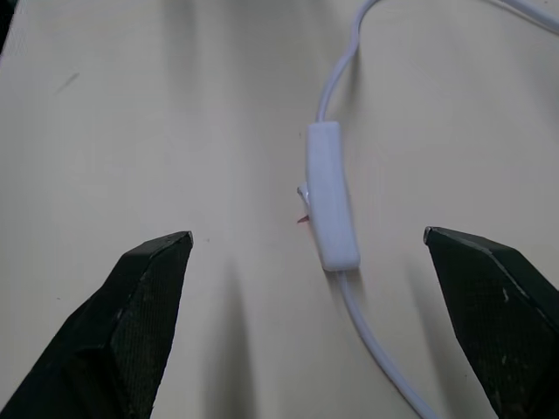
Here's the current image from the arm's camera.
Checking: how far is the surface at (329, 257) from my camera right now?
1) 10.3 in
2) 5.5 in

2

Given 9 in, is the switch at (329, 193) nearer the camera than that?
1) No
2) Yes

2

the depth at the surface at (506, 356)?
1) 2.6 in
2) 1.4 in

1

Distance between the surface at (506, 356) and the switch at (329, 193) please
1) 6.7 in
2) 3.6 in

2

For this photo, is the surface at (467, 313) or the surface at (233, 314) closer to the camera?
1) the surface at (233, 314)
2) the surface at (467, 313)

2

